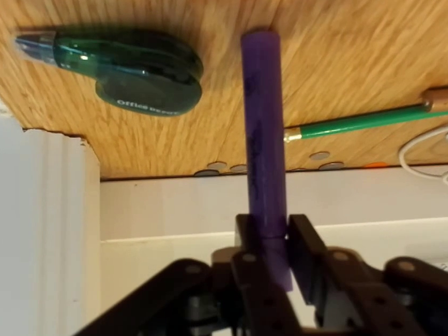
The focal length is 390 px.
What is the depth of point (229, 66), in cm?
20.6
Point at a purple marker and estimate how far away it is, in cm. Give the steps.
Pixel: (260, 43)
Opposite edges: (247, 162), (284, 160)
Size in the image = √((284 − 247)² + (162 − 160)²) = 37 px
True size ≈ 1.6 cm
Distance from the camera = focal length × true size ÷ size in the image = 390 × 1.6 ÷ 37 = 16.9 cm
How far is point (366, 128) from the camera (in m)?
0.293
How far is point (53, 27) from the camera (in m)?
0.170
